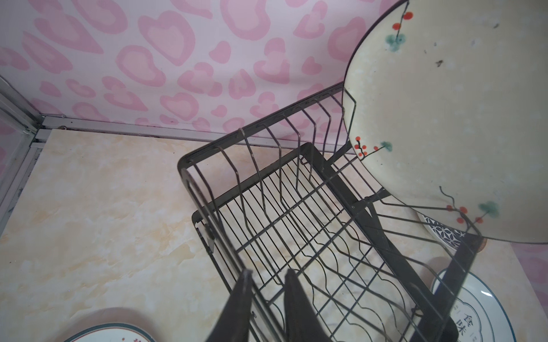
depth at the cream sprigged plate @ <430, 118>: 18cm
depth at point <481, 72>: 14cm
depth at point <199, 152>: 15cm
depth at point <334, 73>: 35cm
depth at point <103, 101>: 38cm
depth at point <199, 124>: 44cm
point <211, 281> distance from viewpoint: 33cm
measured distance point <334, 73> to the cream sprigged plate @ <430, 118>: 22cm
